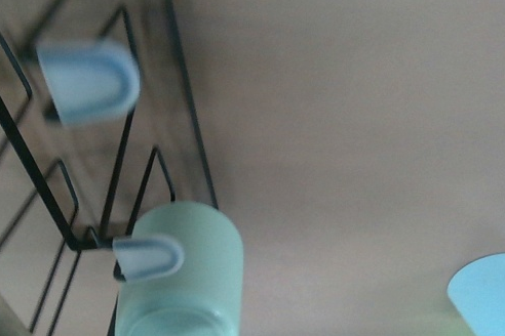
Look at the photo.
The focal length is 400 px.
Operator: Tell me the distance from the viewpoint to the mint green cup at (182,300).
1. 39.1 cm 2. 19.5 cm 3. 9.7 cm
Robot: 2. 19.5 cm
Operator: Report the longest visible dimension of the grey-tipped peg at (147,257).
1. 11.5 cm 2. 2.6 cm 3. 4.3 cm 4. 7.0 cm
Robot: 2. 2.6 cm
Operator: How far does the camera sit from the holder at (194,129)?
1. 27.7 cm 2. 57.8 cm
Robot: 1. 27.7 cm
Operator: Guess how far the light blue cup at (500,311) is from the lens.
1. 32.1 cm 2. 68.0 cm 3. 7.1 cm 4. 15.1 cm
Robot: 1. 32.1 cm
